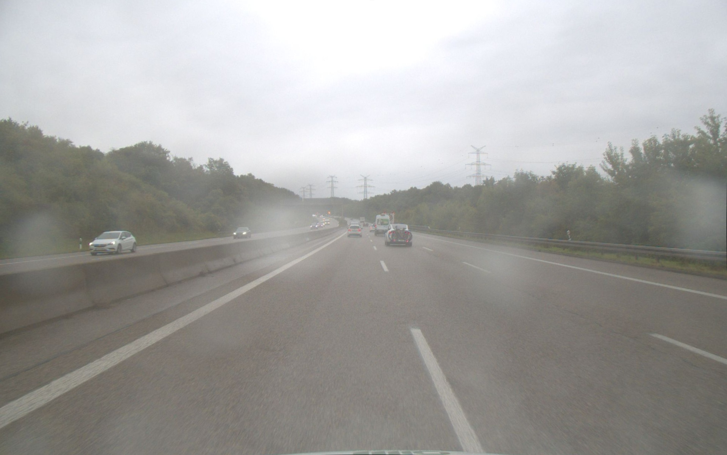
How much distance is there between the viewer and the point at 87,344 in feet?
26.1

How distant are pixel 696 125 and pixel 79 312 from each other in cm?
3075

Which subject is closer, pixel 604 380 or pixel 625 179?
pixel 604 380

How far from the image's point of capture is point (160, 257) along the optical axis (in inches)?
597

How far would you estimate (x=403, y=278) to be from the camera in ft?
59.1

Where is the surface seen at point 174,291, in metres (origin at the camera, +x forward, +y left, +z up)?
(14.62, 4.67, -1.53)

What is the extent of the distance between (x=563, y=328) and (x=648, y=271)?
14335mm

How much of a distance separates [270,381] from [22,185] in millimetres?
60613

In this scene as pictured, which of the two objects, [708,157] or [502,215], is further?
[502,215]

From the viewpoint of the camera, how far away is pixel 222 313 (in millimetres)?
10638

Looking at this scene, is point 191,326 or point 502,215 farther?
point 502,215

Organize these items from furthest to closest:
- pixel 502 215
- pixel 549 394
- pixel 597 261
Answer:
pixel 502 215 > pixel 597 261 > pixel 549 394

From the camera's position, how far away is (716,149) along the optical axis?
36606 millimetres

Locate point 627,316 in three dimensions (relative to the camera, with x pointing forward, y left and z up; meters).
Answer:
(10.83, -4.57, -1.56)

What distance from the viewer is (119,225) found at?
66524 mm

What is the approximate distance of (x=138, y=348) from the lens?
767 cm

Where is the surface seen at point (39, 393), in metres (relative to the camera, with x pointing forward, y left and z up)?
(5.60, 3.02, -1.47)

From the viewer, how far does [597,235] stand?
3882cm

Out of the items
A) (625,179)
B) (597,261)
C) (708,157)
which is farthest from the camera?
(625,179)

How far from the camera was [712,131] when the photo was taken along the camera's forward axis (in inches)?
1188

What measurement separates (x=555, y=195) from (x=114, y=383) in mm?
54402

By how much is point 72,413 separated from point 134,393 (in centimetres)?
68

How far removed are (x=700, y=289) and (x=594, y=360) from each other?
10279 mm
